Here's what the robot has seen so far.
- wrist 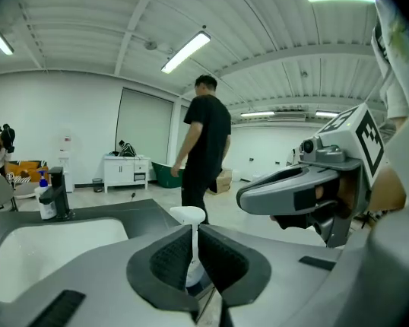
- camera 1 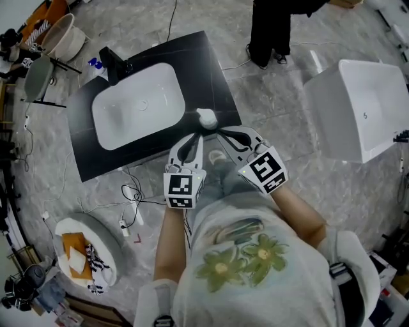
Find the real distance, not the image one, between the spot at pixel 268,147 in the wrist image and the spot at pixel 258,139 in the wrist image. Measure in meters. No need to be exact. about 0.6 metres
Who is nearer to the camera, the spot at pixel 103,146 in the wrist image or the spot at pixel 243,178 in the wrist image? the spot at pixel 103,146 in the wrist image
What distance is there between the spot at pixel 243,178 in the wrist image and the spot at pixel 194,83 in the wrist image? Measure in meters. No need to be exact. about 4.5 metres
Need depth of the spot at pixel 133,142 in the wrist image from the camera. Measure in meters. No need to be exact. about 2.9 metres
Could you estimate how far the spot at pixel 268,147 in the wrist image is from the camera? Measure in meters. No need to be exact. about 4.8 metres
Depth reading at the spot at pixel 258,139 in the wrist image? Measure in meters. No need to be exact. about 5.1 metres
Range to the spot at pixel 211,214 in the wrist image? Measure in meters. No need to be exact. about 2.0 metres
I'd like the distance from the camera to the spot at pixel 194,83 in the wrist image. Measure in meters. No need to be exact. about 3.1 metres
